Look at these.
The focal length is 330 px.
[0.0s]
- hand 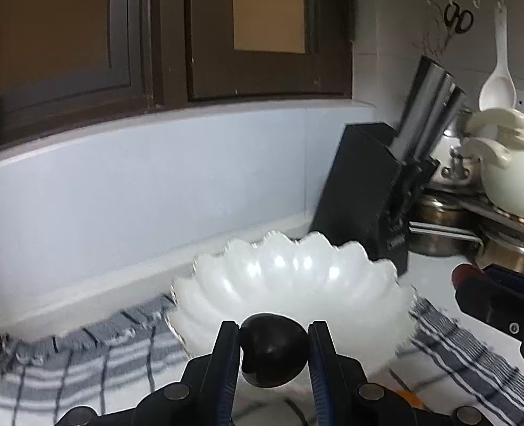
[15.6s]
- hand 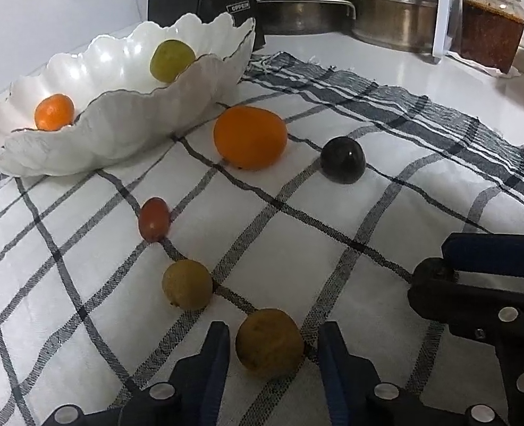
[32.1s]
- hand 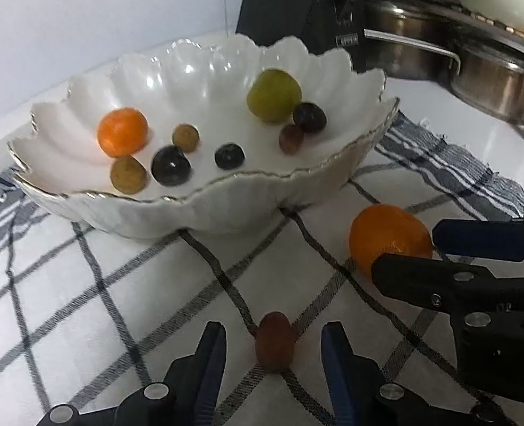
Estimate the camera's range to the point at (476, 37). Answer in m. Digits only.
0.311
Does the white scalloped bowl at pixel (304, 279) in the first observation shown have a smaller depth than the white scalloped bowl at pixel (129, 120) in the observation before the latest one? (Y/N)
N
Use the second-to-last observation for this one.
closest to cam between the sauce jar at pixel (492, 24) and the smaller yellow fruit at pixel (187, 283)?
smaller yellow fruit
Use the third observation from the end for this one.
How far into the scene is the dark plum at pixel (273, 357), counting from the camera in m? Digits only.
0.107
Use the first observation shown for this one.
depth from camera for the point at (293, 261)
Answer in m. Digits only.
0.469
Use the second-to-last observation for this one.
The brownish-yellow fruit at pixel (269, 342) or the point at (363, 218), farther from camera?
point at (363, 218)
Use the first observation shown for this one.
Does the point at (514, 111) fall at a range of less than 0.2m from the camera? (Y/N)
N
